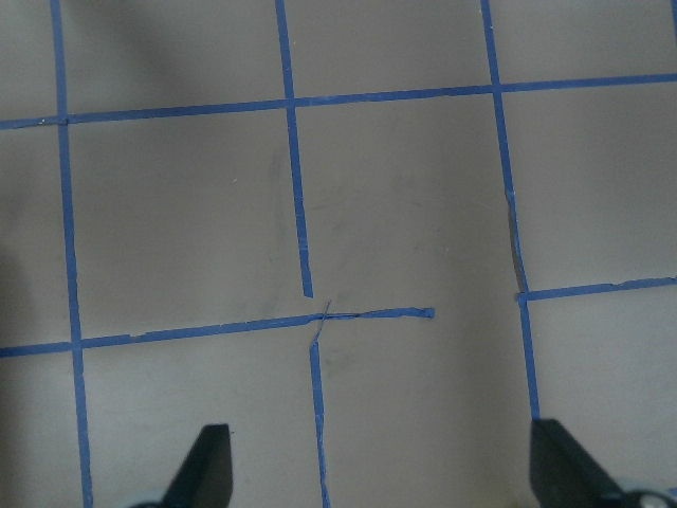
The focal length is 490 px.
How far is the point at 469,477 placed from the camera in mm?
532

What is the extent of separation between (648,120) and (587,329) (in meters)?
0.258

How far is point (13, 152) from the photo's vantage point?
0.515 m

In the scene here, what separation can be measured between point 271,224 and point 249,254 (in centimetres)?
4.0

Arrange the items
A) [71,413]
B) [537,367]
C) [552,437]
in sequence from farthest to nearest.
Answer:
[537,367], [71,413], [552,437]

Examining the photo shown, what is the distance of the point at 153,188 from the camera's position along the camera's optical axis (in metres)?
0.524

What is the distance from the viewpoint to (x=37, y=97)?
520 mm

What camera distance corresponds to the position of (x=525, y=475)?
53.7 cm

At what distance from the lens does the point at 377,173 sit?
0.545 metres

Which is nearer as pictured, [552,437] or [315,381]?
[552,437]

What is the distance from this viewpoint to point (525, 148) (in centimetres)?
56.0

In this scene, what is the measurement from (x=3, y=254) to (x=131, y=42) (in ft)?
0.859

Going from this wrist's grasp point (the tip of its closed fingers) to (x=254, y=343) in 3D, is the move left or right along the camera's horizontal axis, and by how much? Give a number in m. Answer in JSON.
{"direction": "left", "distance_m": 0.103}

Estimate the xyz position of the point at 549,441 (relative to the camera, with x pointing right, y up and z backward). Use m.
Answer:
(0.056, -0.050, -0.132)

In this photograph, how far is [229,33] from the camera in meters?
0.541

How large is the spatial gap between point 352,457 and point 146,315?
0.265 meters

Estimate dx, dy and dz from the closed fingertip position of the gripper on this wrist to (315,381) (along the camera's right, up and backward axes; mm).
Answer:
(-38, -76, -365)

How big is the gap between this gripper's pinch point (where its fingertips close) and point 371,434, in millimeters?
390

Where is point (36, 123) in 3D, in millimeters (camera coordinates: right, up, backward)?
(-321, 141, -518)

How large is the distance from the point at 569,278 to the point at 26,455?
0.608 metres

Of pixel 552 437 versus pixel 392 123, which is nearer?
pixel 552 437

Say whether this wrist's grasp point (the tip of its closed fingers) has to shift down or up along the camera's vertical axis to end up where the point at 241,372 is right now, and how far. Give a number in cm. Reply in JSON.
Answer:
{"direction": "down", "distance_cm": 6.5}

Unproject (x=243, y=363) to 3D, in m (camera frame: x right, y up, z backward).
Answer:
(-0.102, -0.114, -0.521)

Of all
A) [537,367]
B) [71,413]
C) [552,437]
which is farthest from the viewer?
[537,367]

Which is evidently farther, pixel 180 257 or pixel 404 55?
pixel 404 55

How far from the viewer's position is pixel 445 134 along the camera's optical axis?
55.4cm

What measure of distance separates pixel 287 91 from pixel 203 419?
364mm
